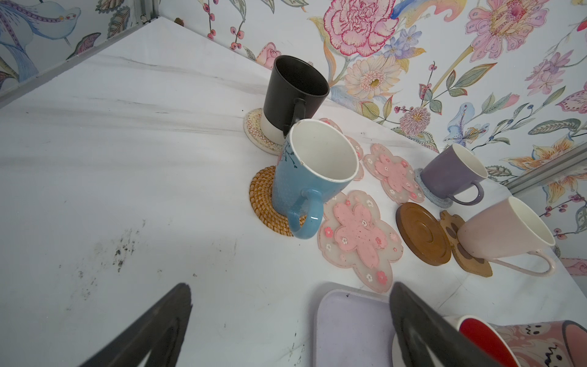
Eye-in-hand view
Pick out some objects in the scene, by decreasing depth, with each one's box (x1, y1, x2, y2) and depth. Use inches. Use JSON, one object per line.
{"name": "pink flower coaster", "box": [363, 144, 425, 204], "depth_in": 17.8}
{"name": "round brown wooden coaster", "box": [440, 210, 493, 277], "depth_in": 16.8}
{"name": "purple mug", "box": [421, 144, 488, 206], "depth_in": 16.3}
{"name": "round brown wooden coaster", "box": [396, 202, 451, 266], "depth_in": 14.6}
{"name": "round beige coaster", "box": [243, 108, 282, 155], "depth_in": 14.0}
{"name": "pink mug", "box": [457, 196, 556, 276], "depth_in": 13.0}
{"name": "pink flower coaster", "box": [318, 191, 403, 293], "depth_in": 12.2}
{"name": "woven rattan coaster", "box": [249, 166, 306, 236], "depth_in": 11.3}
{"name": "black mug", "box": [260, 55, 329, 144], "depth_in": 10.4}
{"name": "lavender tray", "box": [314, 289, 395, 367], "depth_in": 9.1}
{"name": "red and white mug", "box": [392, 315, 525, 367], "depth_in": 8.1}
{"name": "light blue mug", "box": [272, 119, 359, 239], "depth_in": 7.5}

